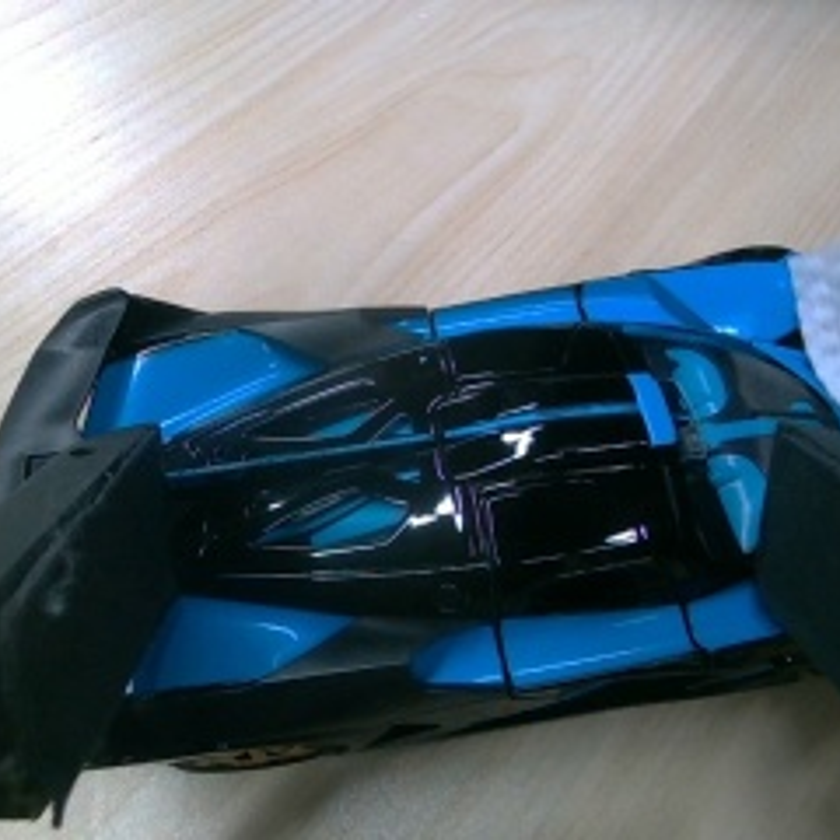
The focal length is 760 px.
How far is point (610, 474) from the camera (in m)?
0.099
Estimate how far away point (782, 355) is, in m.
0.121
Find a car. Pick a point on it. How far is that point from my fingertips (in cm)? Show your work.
Where the fingertips would meet: at (457, 470), depth: about 11.4 cm
Car: at (467, 477), depth: about 9.9 cm
Ahead = object depth - fingertip depth = 9.9 - 11.4 = -1.5 cm
Right of the fingertips: about 0.0 cm
Down from the fingertips: about 0.0 cm
Straight-line distance = sqrt(ahead^2 + right^2 + down^2) = sqrt((-1.5)^2 + 0.0^2 + 0.0^2) = 1.5 cm
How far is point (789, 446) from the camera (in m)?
0.083
